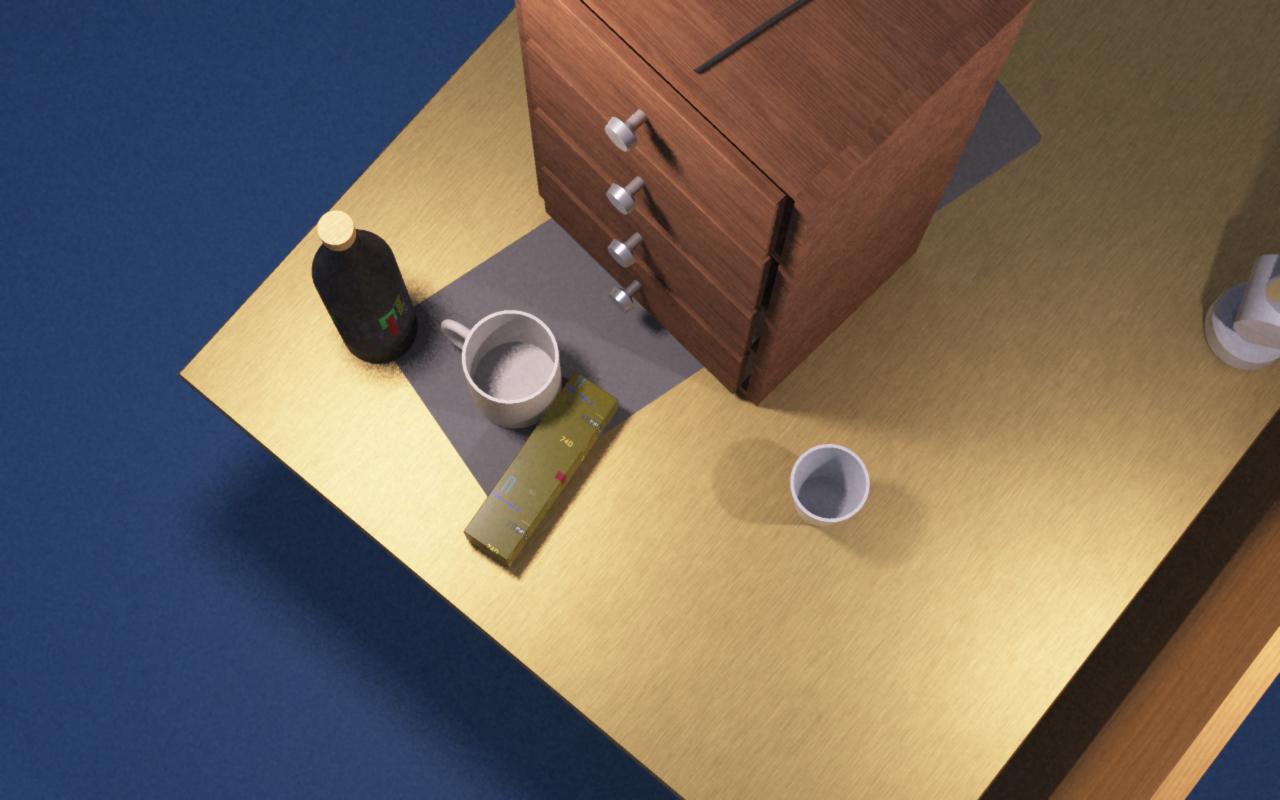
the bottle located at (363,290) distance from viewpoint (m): 1.71
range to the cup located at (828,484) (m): 1.88
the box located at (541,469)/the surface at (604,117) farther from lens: box located at (541,469)
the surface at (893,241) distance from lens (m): 1.76
